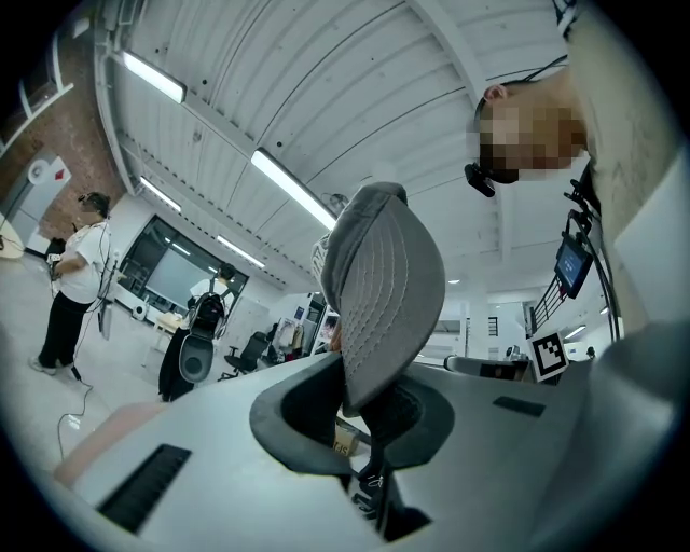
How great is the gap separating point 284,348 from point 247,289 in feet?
7.317

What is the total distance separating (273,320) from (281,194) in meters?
4.198

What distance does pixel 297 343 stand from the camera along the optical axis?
5052mm

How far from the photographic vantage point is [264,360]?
14.455ft

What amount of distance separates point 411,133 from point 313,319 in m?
6.090

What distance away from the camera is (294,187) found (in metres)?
1.415

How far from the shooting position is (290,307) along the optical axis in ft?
18.199

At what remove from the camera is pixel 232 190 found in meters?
2.128

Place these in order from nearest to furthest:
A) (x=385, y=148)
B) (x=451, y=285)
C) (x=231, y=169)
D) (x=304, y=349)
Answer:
(x=385, y=148), (x=231, y=169), (x=451, y=285), (x=304, y=349)

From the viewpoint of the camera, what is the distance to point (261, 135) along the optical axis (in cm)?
130.1

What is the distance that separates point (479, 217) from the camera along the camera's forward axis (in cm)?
145.7

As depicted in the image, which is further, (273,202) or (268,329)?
(268,329)

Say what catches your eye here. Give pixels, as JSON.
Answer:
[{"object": "brim", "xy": [384, 302]}]

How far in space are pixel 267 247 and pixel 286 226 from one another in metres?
1.093

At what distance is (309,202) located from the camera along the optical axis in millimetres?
1544

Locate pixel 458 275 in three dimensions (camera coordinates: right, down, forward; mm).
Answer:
(1805, 5, 2226)

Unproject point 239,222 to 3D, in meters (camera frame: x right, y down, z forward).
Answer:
(-2.060, -1.058, 2.893)

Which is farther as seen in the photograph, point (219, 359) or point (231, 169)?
point (219, 359)
